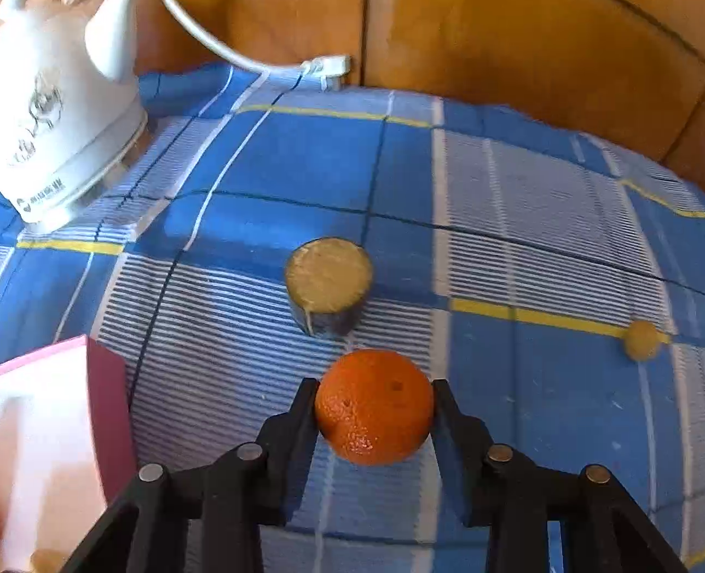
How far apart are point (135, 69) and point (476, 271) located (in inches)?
16.48

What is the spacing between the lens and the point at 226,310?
14.7 centimetres

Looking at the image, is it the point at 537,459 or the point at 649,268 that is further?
the point at 649,268

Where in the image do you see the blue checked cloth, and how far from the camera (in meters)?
(539, 224), 0.187 meters

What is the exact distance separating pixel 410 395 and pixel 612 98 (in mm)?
371

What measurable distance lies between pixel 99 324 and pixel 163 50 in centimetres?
31.2

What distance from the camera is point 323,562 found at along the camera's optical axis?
9.3 cm

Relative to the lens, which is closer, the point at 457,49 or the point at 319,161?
the point at 319,161

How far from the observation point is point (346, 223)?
177 millimetres

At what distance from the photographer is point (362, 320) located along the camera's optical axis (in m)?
0.15

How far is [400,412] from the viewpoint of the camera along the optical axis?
3.61 inches

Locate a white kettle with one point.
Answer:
(47,109)

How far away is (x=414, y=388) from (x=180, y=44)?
1.271 feet

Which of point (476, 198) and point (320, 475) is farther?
point (476, 198)

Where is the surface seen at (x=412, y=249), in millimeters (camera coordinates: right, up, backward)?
(31, 19, -171)

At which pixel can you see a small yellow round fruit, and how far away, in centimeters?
[642, 339], 13.1 centimeters

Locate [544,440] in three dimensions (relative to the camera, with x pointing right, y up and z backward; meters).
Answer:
(0.085, -0.069, -0.121)

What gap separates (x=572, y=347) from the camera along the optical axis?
0.14 metres

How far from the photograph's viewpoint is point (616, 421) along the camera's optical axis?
0.402 feet

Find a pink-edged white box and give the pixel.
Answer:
[36,410]

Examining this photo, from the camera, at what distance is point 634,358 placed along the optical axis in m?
0.14

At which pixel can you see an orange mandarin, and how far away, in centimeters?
(375, 407), 9.1 centimeters
